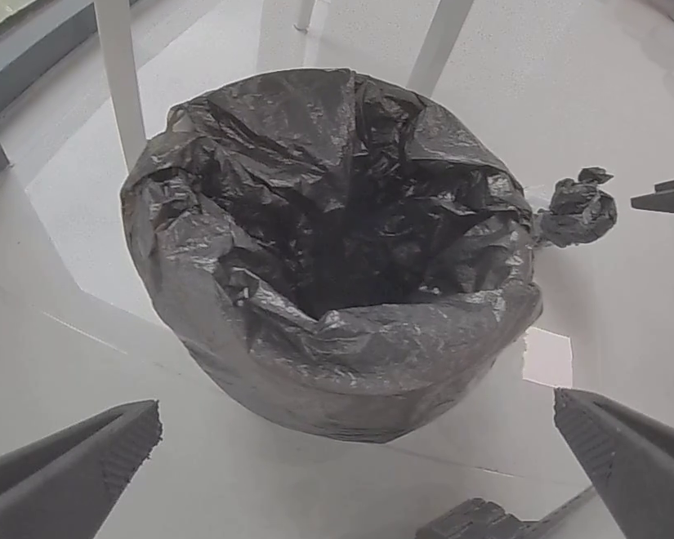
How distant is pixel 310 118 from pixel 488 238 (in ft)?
0.486

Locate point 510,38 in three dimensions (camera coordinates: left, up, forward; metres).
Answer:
(-0.440, 0.566, 0.907)

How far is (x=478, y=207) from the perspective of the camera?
0.279 metres

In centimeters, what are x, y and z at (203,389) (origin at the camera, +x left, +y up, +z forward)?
(13.1, -12.0, 40.8)

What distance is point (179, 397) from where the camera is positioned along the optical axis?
39.9 cm

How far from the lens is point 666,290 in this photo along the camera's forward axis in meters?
0.606

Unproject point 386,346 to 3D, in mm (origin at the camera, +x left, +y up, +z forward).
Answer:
(-22, -35, 192)

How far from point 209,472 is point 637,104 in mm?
1239

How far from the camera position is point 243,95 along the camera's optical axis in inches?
10.44

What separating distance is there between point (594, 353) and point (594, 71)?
84.9 cm

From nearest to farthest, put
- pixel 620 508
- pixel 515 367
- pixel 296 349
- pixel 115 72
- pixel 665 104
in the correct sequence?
pixel 620 508
pixel 296 349
pixel 115 72
pixel 515 367
pixel 665 104

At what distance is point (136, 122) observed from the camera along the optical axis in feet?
1.214

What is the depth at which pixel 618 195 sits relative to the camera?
70.5 centimetres

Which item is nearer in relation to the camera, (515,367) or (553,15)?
(515,367)

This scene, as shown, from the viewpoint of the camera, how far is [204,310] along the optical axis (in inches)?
7.35

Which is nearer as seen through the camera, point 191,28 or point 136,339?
point 136,339

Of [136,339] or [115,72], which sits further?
[136,339]

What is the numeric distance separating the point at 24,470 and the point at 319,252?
265 mm

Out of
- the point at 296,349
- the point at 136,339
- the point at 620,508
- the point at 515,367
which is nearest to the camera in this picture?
the point at 620,508

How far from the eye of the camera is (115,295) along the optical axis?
0.427 m

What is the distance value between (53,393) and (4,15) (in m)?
0.551

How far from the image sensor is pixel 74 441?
7.6 centimetres

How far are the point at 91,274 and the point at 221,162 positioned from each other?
0.285 m
